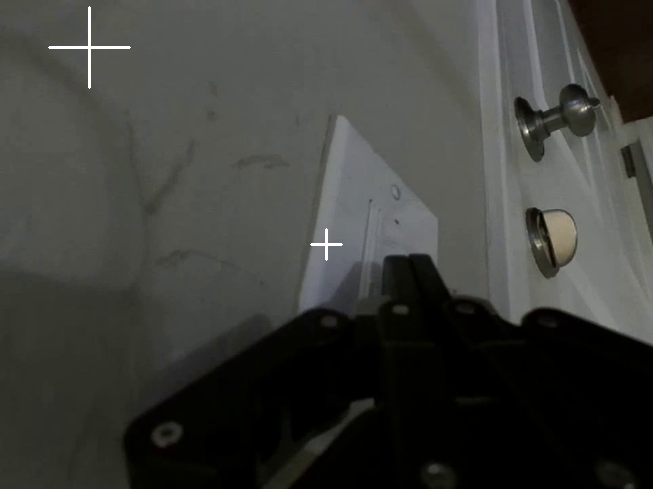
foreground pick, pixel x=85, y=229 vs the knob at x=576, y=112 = pixel x=85, y=229
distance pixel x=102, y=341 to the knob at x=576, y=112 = 19.8 inches
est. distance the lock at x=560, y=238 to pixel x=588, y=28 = 49.1 inches
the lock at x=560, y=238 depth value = 17.4 inches
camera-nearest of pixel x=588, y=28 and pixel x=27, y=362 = pixel x=27, y=362
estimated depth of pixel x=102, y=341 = 4.1 inches
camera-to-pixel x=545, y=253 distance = 16.9 inches
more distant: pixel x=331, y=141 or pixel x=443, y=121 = pixel x=443, y=121
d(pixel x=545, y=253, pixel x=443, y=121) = 7.5 inches
